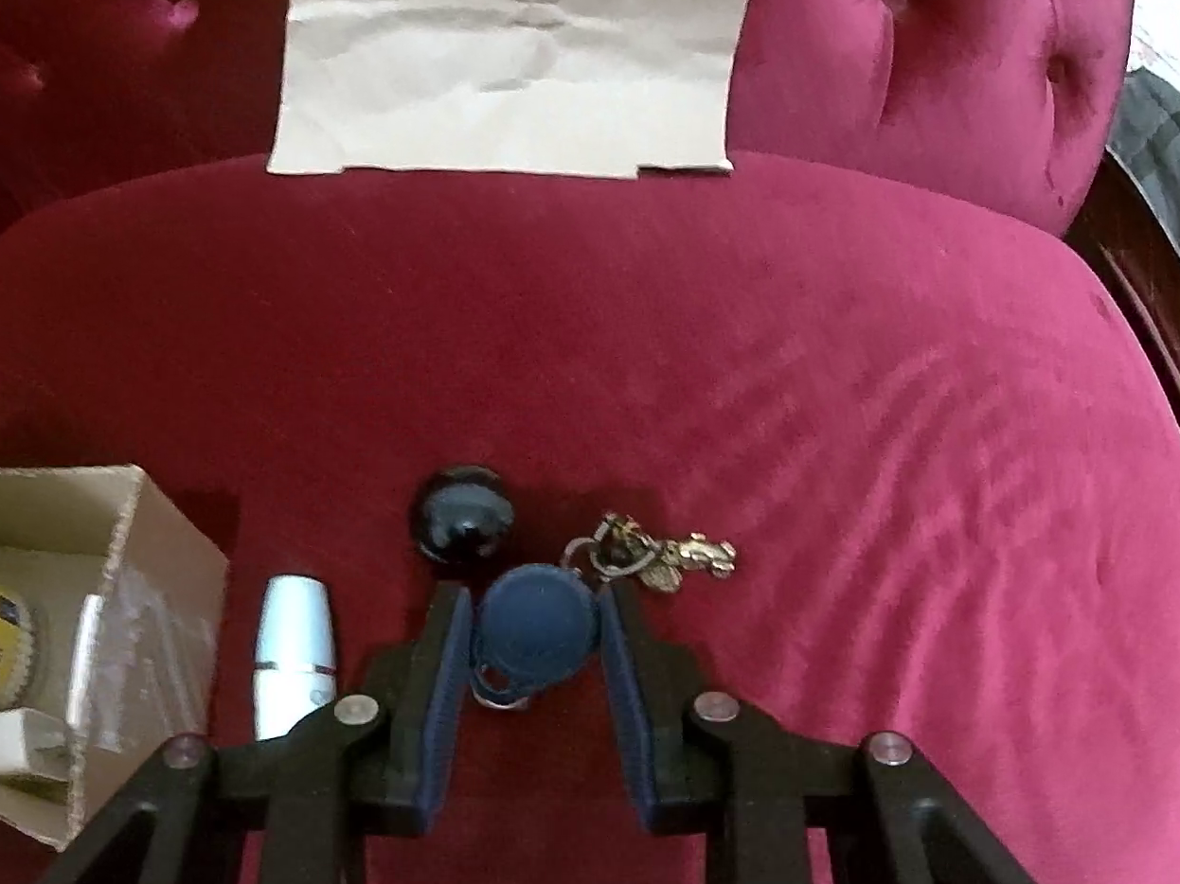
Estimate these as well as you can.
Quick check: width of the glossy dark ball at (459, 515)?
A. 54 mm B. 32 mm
B

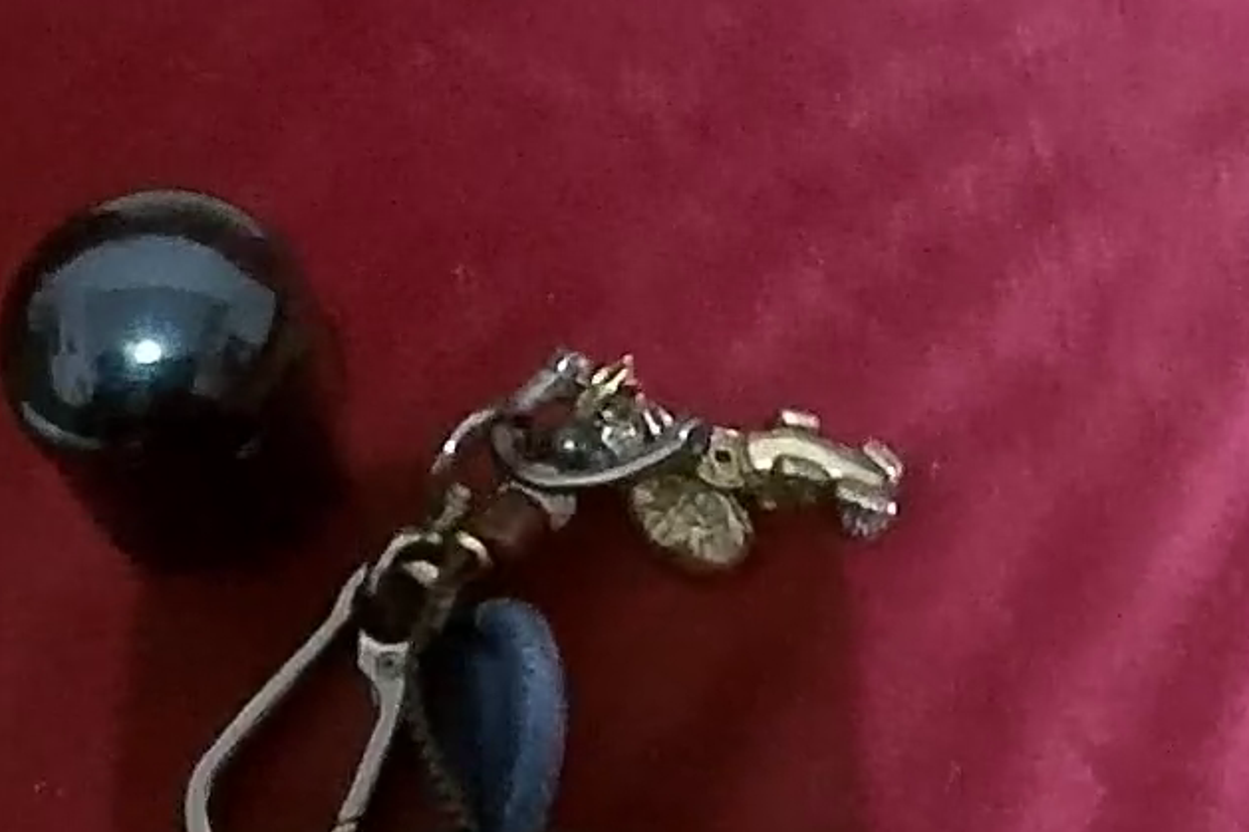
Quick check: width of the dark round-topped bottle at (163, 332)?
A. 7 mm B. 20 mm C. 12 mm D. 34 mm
D

